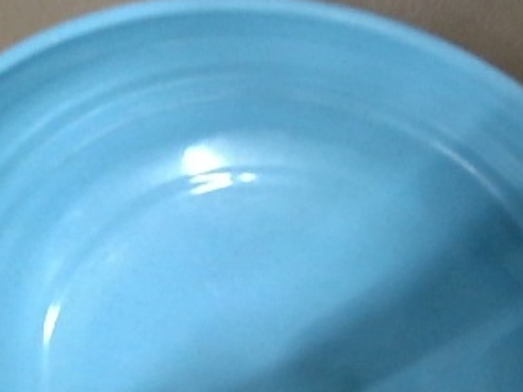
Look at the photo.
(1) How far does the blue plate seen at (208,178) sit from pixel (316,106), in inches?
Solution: Roughly 1.2 in.
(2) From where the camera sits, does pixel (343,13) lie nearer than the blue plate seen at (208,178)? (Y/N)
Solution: Y
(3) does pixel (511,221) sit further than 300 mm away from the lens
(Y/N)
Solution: N
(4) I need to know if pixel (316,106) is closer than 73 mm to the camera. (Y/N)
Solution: N
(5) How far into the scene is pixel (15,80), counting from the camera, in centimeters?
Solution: Maybe 14.9 cm.
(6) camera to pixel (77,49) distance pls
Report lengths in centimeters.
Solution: About 14.4 cm from the camera.
